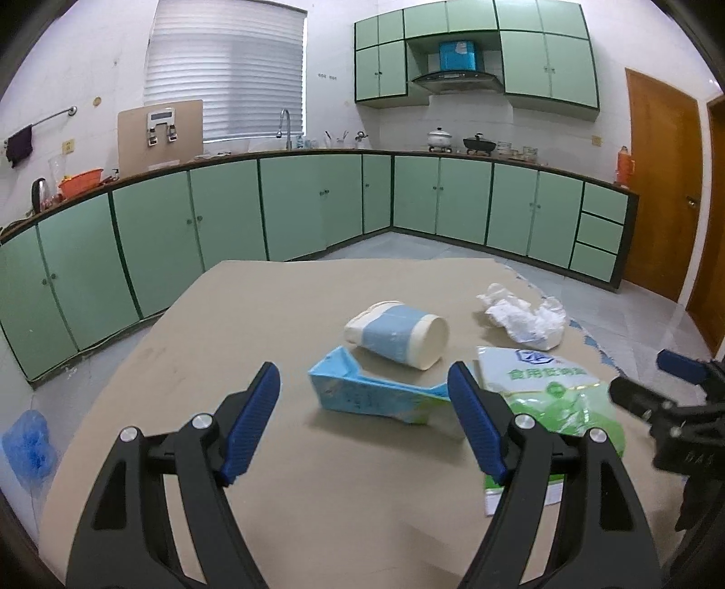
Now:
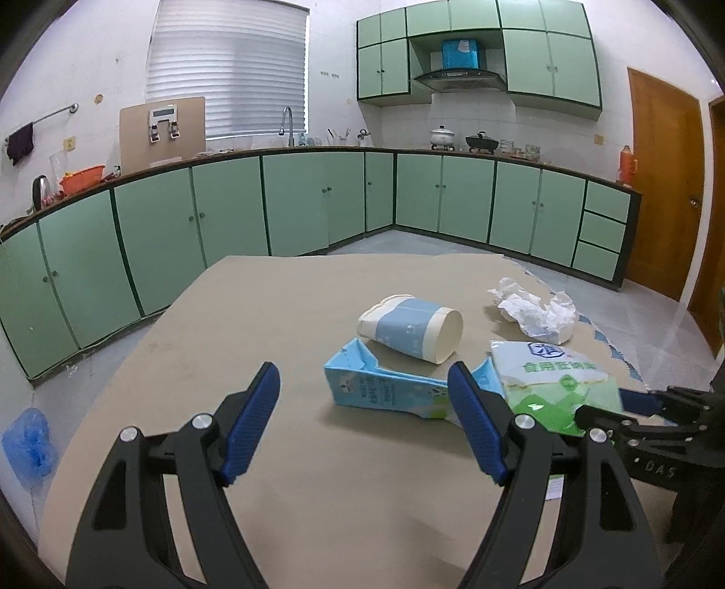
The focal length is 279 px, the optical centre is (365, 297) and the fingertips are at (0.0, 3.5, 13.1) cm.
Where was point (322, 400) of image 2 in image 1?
[310, 405]
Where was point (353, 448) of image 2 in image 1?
[342, 452]
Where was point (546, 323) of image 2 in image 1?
[534, 329]
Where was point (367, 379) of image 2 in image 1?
[350, 386]
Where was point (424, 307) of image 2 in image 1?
[410, 315]
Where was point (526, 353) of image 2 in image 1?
[513, 360]
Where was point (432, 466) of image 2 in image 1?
[415, 470]
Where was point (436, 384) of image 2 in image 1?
[415, 391]
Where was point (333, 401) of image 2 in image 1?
[320, 406]
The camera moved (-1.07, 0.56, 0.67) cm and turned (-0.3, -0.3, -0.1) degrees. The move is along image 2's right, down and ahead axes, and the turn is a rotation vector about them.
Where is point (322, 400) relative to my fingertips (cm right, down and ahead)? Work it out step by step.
In image 1: (310, 405)
Lens distortion: too large to triangulate
Estimated depth ~ 20.8 cm
Right of the camera ~ -3.3 cm
Down from the camera ~ 8.2 cm
Offset = (right, down, depth) - fingertips = (-3.3, 8.2, 20.8) - (0.0, 3.5, 13.1) = (-3.3, 4.7, 7.7) cm
Is that point where the fingertips would close? no
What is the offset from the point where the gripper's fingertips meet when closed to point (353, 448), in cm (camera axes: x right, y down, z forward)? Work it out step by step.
In image 1: (342, 452)
Lens distortion: too large to triangulate
Estimated depth ~ 16.9 cm
Right of the camera ~ -0.8 cm
Down from the camera ~ 10.2 cm
Offset = (right, down, depth) - fingertips = (-0.8, 10.2, 16.9) - (0.0, 3.5, 13.1) = (-0.8, 6.7, 3.8) cm
Is that point where the fingertips would close? no
